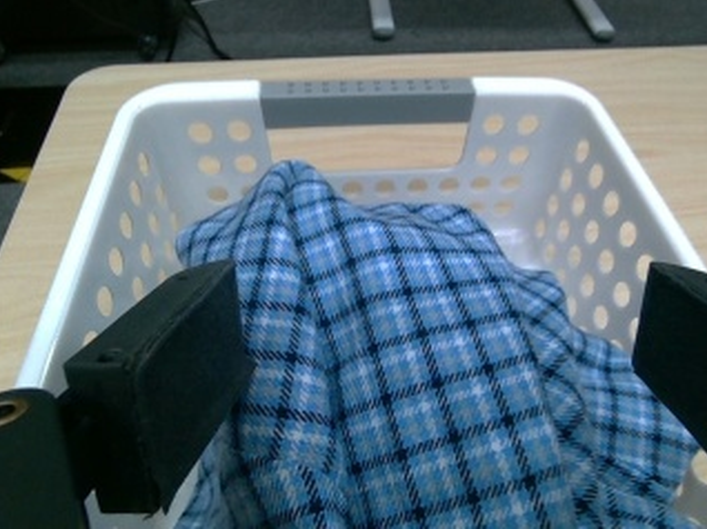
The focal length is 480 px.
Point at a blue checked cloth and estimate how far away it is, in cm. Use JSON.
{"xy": [439, 412], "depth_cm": 9.5}
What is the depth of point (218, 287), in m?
0.080
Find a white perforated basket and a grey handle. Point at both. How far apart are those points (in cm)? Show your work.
White perforated basket: pixel (548, 176), depth ≈ 20.7 cm
Grey handle: pixel (307, 103), depth ≈ 17.6 cm
Difference in the image plane ≈ 10.0 cm
Depth difference = 20.7 - 17.6 = 3.1 cm
Straight-line distance = sqrt(difference in the image plane^2 + depth difference^2) = sqrt(10.0^2 + 3.1^2) = 10.5 cm
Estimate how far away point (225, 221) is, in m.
0.136
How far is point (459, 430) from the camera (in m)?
0.093
